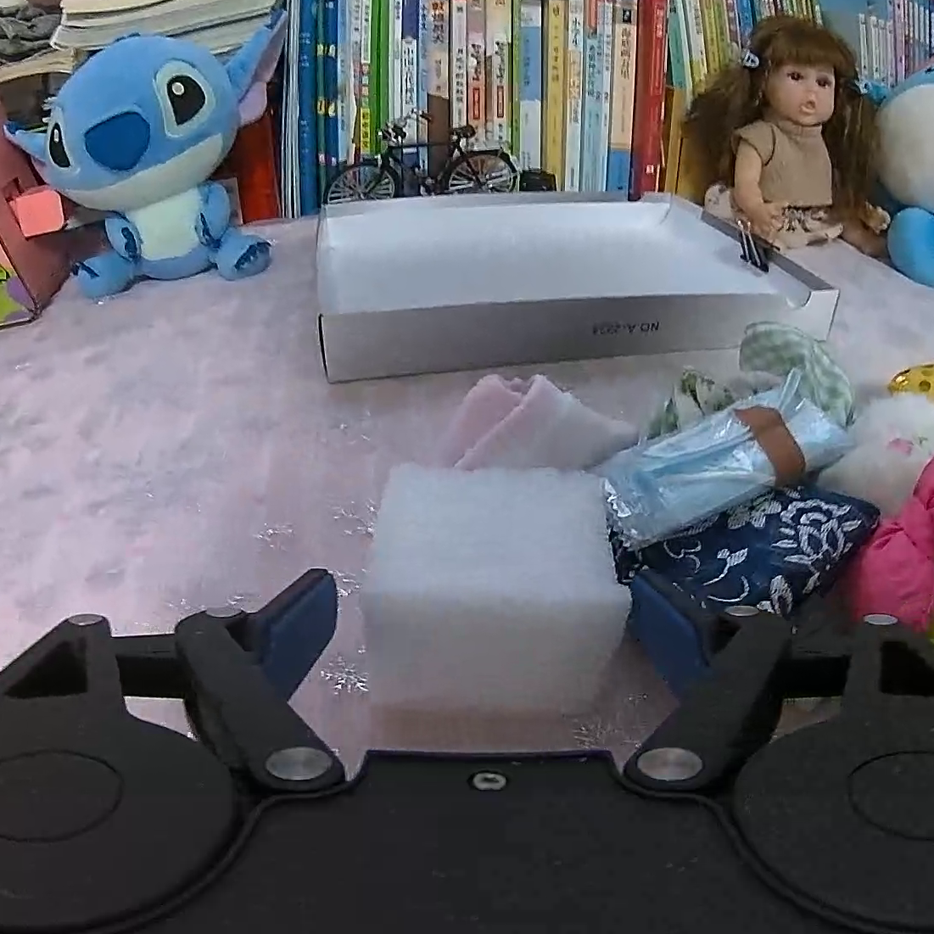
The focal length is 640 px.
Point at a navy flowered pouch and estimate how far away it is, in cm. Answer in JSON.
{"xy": [742, 541], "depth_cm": 16.6}
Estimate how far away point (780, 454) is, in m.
0.18
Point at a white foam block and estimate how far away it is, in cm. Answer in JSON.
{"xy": [488, 562], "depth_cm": 14.7}
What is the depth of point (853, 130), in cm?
47.9
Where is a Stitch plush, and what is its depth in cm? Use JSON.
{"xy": [153, 164], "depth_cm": 35.1}
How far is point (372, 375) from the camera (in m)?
0.30
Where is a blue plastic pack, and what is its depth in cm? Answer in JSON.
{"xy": [721, 461], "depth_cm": 18.2}
